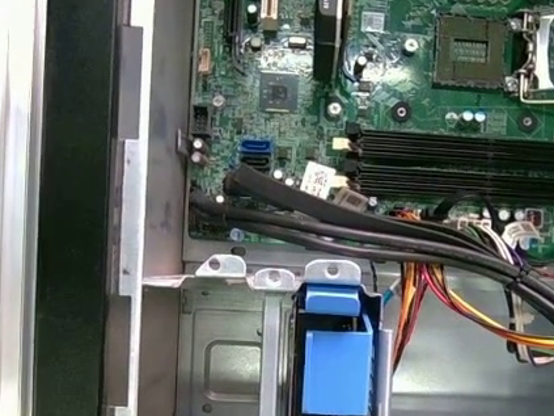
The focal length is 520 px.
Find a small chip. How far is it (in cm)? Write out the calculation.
Location: (278, 87)
Opposite edges: (259, 92), (297, 92)
Size in pixels = 297 − 259 = 38 px
Physical size ≈ 2.2 cm
Distance from the camera = focal length × physical size ÷ size in pixels = 520 × 2.2 ÷ 38 = 30.1 cm
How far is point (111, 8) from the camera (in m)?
0.14
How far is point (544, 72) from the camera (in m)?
0.29
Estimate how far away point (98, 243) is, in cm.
14.0
